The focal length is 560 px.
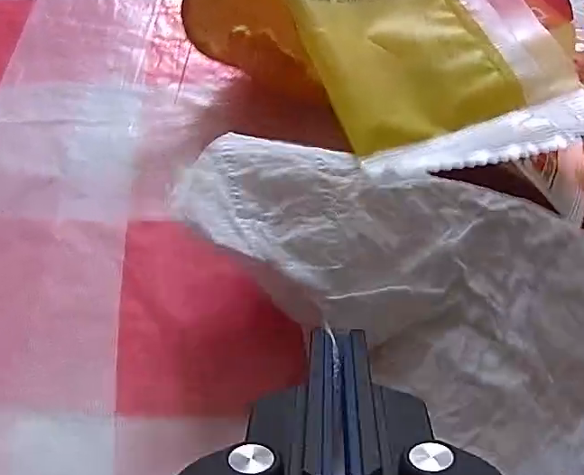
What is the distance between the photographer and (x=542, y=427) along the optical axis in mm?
118

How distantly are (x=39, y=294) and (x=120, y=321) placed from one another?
0.077ft

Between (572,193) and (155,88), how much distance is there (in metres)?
0.133

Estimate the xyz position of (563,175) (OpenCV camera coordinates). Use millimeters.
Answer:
(74, -16, 139)

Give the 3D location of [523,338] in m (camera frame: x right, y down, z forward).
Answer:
(0.054, 0.024, 0.121)

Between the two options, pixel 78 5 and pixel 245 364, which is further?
pixel 78 5

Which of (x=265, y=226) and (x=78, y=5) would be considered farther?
(x=78, y=5)

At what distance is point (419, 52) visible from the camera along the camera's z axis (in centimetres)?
13.9

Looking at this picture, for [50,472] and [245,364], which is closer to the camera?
[50,472]

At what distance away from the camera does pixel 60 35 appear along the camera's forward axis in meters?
0.187

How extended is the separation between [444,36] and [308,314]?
0.276 ft

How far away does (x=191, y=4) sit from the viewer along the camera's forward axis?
153 millimetres

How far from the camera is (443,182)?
0.119m

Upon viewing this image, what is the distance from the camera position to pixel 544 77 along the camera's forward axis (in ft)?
0.456

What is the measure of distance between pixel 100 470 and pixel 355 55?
11.7 cm

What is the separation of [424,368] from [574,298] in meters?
0.040

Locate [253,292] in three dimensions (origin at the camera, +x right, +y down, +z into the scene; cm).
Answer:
(-1.0, 1.4, 13.9)

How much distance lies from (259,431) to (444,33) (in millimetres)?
114

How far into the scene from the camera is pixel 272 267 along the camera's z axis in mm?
115

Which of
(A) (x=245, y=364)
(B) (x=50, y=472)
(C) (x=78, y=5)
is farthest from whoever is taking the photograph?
(C) (x=78, y=5)

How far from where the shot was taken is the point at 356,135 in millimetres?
128

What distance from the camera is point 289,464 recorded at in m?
0.081

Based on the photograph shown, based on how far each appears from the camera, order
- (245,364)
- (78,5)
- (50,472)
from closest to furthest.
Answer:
(50,472) → (245,364) → (78,5)
